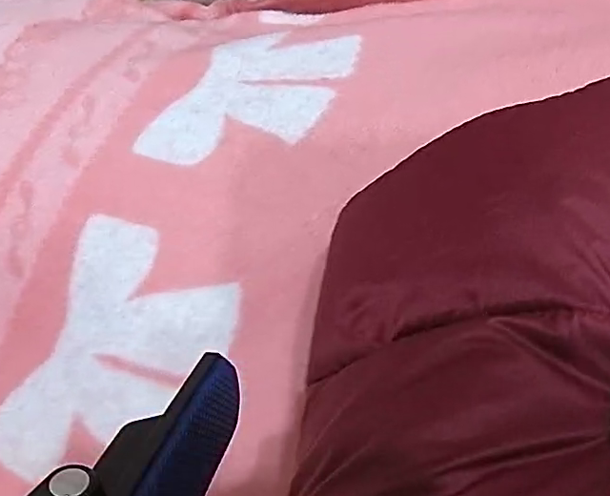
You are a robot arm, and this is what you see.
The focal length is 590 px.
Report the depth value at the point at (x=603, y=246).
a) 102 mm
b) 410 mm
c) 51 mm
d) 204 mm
a

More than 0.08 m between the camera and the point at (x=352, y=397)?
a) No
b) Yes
b

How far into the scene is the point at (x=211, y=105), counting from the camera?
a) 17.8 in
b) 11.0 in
b

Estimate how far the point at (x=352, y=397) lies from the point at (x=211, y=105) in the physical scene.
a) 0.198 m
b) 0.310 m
a

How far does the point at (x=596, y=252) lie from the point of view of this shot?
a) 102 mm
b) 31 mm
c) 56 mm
a

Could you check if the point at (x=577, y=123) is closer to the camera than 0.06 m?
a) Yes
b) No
b

